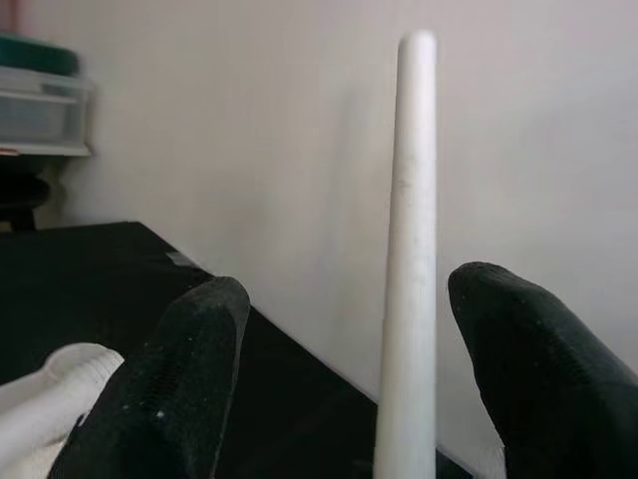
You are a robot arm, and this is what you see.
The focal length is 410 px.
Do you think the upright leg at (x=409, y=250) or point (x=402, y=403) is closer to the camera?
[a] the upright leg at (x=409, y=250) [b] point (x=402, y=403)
b
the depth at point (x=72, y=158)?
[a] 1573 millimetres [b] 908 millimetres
b
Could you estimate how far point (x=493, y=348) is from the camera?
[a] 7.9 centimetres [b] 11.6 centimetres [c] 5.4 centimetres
a
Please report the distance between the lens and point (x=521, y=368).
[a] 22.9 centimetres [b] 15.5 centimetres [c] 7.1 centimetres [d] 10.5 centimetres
c
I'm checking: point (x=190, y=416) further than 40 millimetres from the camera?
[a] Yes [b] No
a
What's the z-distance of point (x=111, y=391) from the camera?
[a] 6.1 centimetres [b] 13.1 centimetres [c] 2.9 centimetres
a
